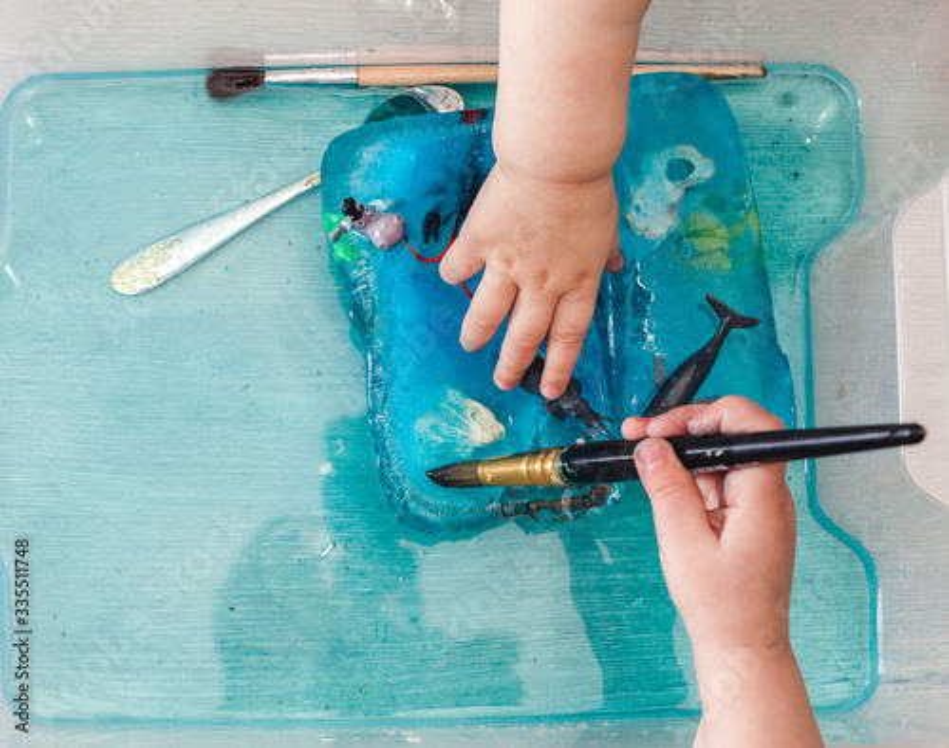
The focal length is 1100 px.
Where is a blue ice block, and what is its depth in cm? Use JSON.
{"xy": [631, 310], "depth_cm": 59.3}
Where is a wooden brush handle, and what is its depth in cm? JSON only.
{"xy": [490, 74], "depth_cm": 61.2}
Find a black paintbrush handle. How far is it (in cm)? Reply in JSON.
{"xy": [735, 450], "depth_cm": 44.5}
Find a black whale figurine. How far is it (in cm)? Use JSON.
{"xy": [697, 363], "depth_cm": 57.9}
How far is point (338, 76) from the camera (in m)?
0.619
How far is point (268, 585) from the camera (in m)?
0.611
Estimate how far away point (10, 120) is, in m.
0.625
